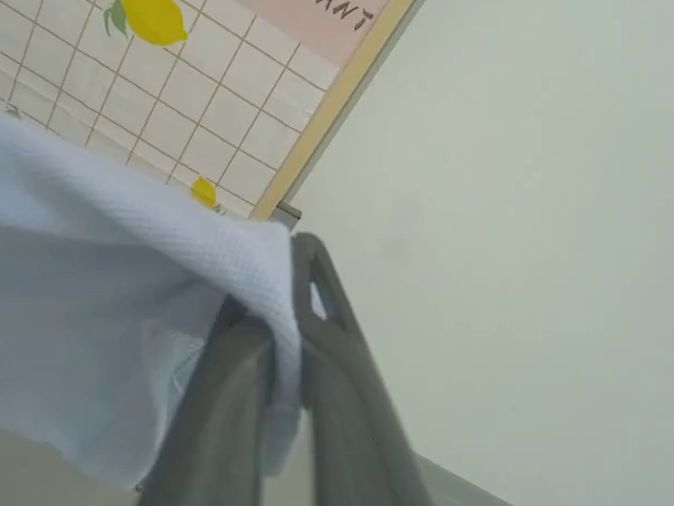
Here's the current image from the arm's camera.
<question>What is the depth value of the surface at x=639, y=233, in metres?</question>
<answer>roughly 0.821 m</answer>
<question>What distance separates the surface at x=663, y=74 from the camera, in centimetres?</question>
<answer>roughly 69.5 cm</answer>
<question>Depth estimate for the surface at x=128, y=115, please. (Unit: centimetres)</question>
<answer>roughly 54.3 cm</answer>
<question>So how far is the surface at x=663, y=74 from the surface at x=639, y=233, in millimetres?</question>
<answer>roughly 229 mm</answer>
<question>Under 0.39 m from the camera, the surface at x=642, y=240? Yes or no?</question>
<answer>no</answer>
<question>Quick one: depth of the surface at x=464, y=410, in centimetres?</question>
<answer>roughly 100.4 cm</answer>
